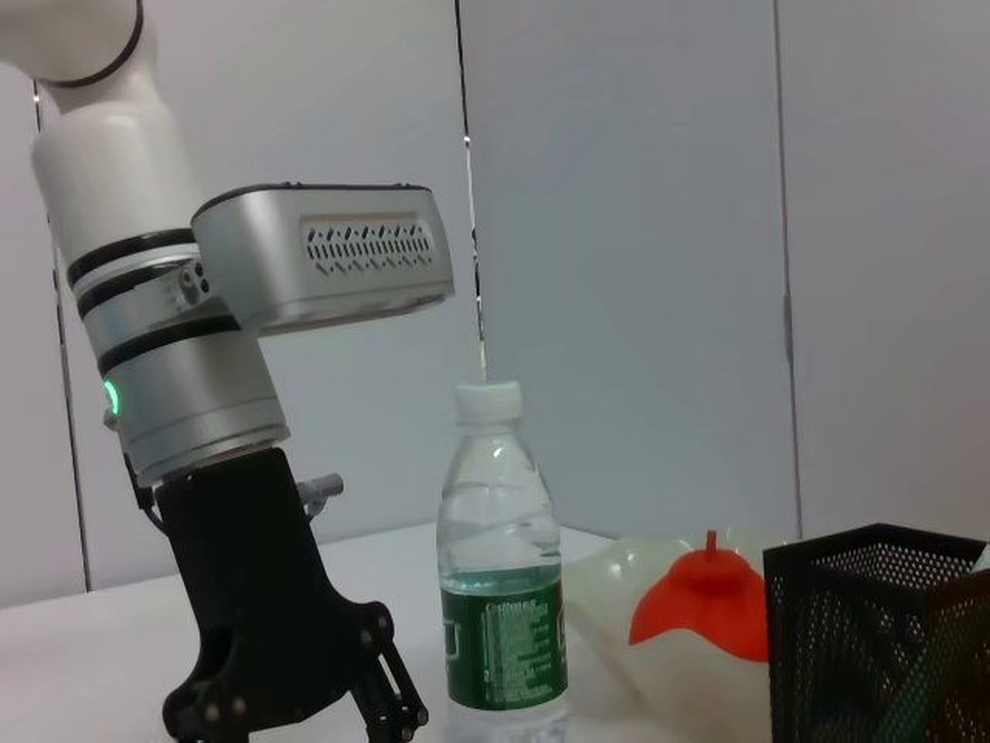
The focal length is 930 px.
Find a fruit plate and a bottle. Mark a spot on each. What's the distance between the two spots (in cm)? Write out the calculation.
Fruit plate: at (706, 692), depth ≈ 43.5 cm
Bottle: at (497, 527), depth ≈ 43.1 cm
Offset in the image plane ≈ 12.3 cm
Depth offset = 43.5 - 43.1 = 0.4 cm
Distance = √(offset in the image plane² + depth offset²) = √(12.3² + 0.4²) = 12.3 cm
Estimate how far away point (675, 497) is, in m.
0.771
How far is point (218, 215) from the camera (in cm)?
28.9
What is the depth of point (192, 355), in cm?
32.8
